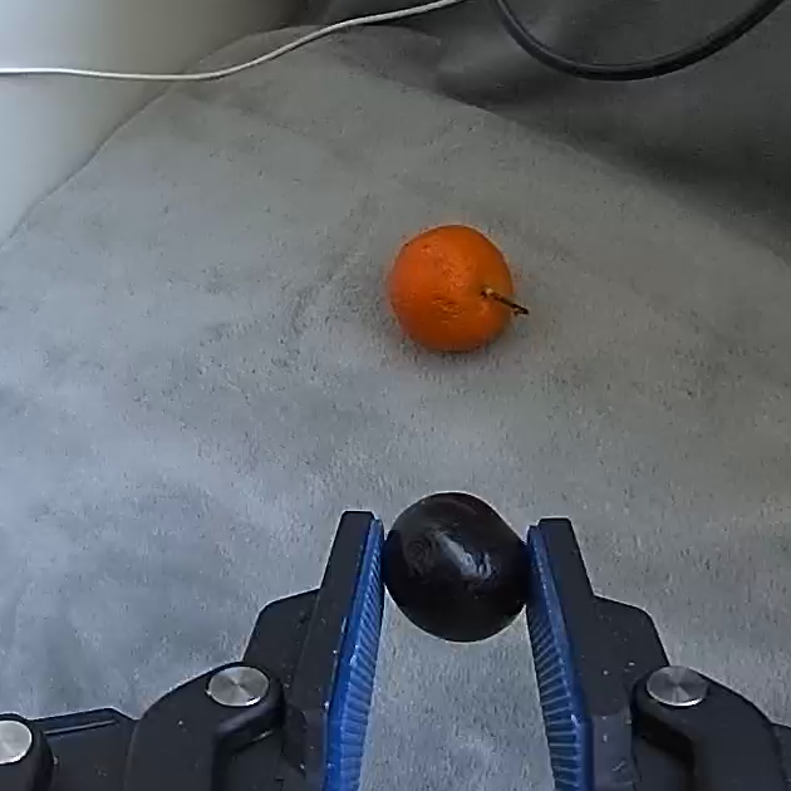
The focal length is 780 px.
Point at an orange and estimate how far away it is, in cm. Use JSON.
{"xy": [451, 279], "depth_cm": 21.6}
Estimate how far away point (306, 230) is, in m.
0.274
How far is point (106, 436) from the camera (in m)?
0.252
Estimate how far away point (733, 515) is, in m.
0.188
